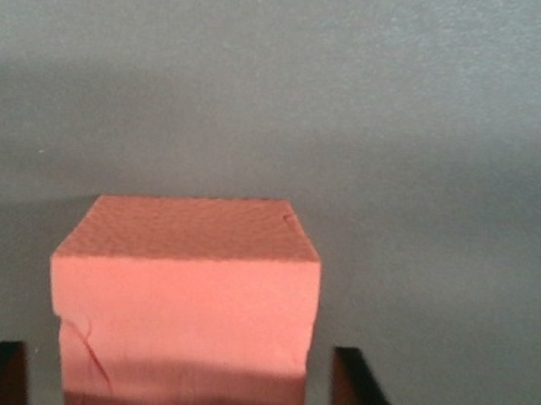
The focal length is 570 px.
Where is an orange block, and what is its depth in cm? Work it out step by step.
Location: (183, 323)
Endpoints: (60, 350), (307, 355)
Span in pixels = sqrt((307 - 60)**2 + (355 - 350)**2) = 247 px
True span ~ 5.3 cm
Distance from the camera = focal length * true span / span in pixels = 570 * 5.3 / 247 = 12.2 cm
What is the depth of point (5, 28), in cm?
16.4
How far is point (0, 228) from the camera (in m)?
0.175
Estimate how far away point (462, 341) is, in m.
0.182
